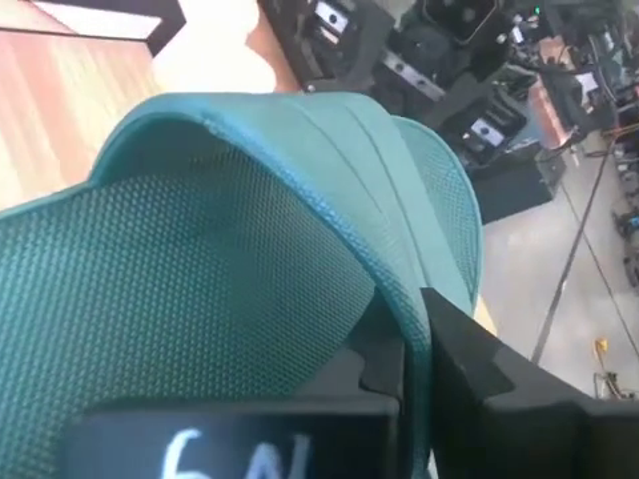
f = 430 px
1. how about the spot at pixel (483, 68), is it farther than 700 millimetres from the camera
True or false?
False
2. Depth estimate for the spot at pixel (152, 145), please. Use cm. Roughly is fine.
About 11 centimetres
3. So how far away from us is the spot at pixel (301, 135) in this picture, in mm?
About 94 millimetres
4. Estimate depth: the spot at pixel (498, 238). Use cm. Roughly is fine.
About 278 centimetres
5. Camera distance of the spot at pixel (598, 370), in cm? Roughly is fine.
About 324 centimetres
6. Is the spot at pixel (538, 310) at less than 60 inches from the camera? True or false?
False
